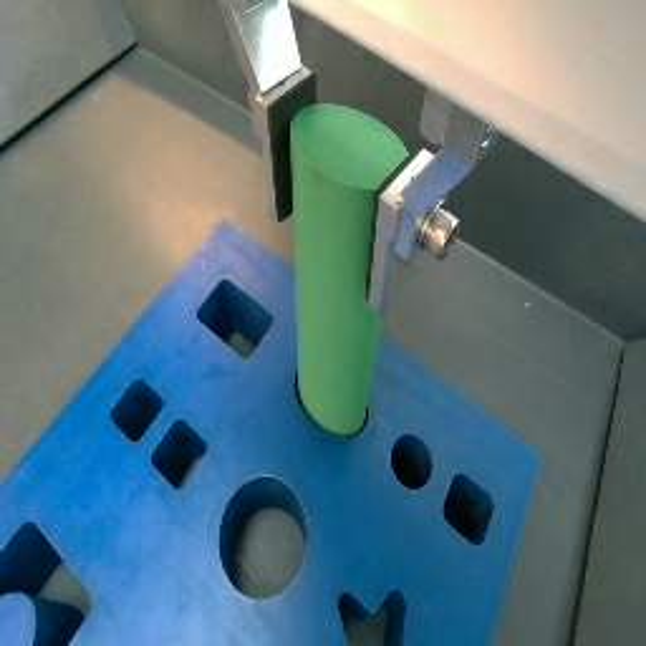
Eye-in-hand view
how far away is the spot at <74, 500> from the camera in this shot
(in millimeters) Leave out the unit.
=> 197
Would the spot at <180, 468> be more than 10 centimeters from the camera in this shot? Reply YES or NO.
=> YES
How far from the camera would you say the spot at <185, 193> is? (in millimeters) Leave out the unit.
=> 358
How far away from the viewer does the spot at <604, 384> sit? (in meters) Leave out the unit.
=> 0.290
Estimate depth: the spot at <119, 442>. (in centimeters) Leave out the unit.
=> 21.0
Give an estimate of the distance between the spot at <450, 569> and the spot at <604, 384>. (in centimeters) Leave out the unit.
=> 18.9
